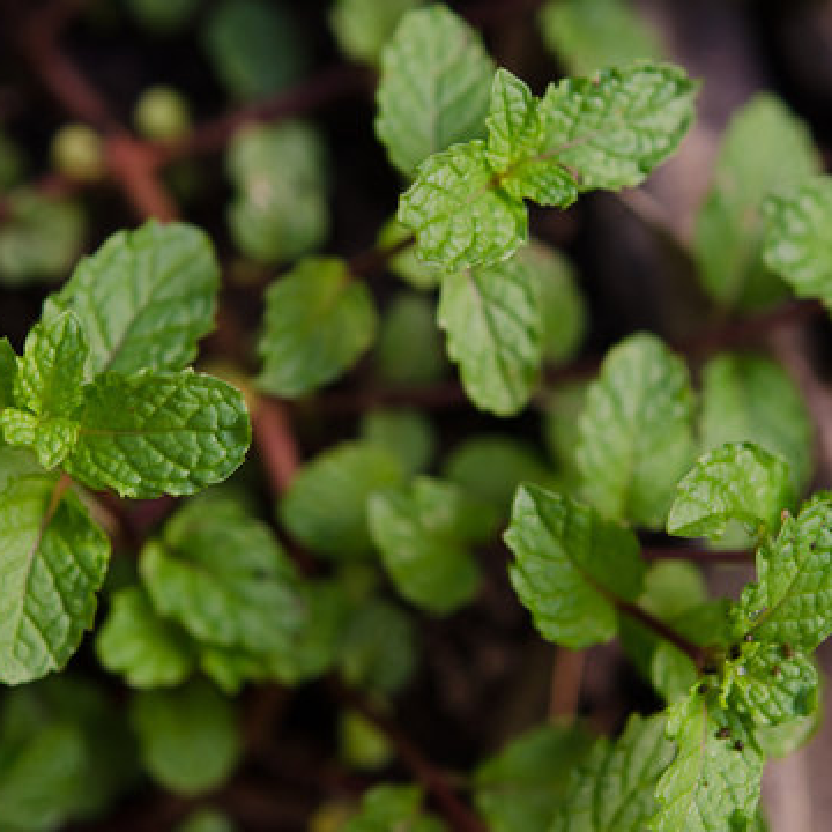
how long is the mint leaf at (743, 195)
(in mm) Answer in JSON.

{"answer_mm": 37}

